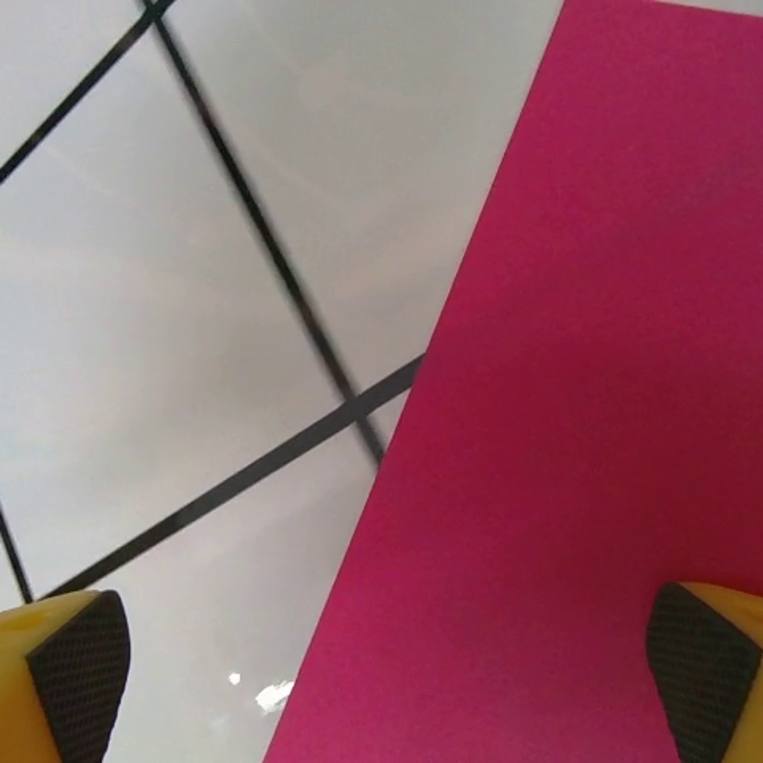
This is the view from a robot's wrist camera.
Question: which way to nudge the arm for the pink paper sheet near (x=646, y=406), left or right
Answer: Right, no doubt.

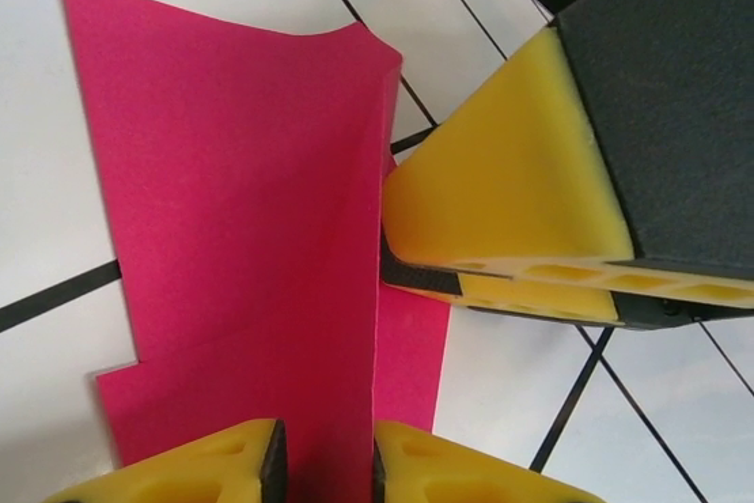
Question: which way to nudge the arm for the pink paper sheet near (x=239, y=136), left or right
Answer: Left, no doubt.

